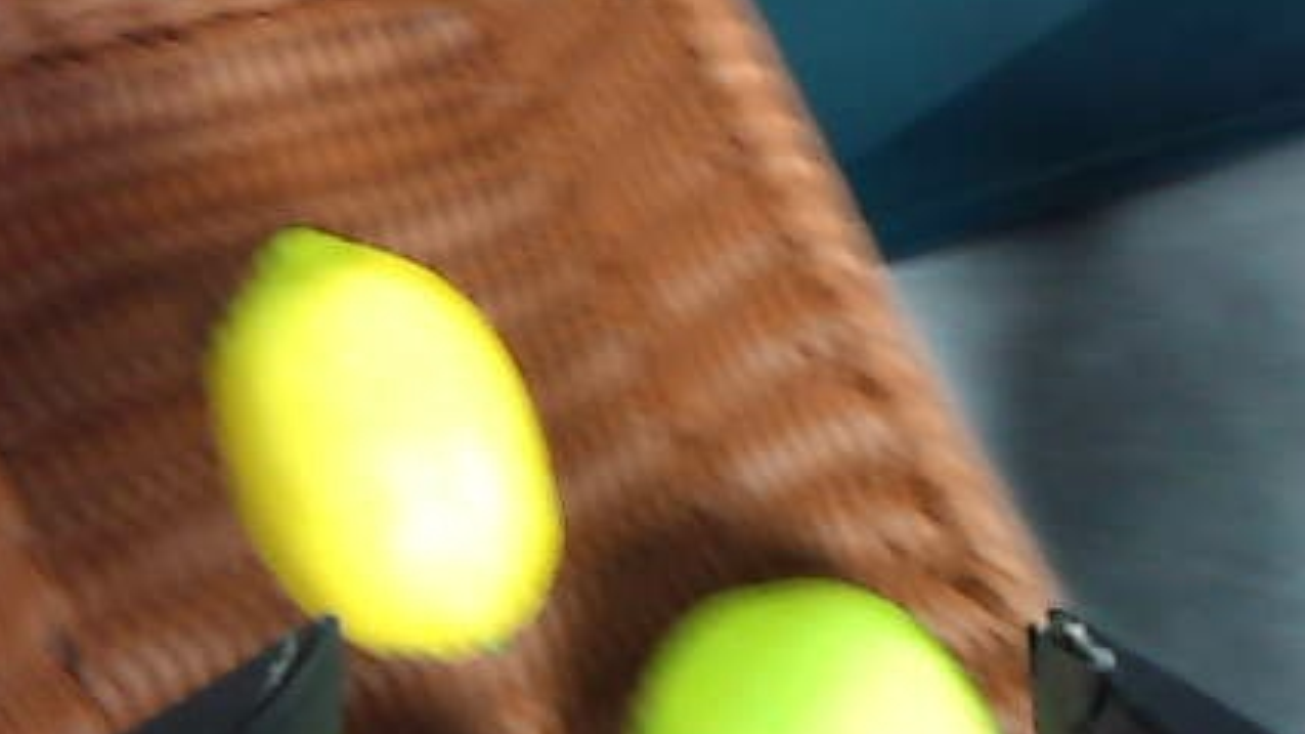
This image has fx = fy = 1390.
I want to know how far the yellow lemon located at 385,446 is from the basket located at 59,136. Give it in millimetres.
112 millimetres
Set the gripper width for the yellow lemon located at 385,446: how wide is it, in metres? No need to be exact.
0.05 metres
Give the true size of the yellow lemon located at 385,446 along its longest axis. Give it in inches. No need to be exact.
3 inches
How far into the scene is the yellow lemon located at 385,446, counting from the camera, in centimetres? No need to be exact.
24 centimetres
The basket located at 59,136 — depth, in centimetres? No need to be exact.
29 centimetres
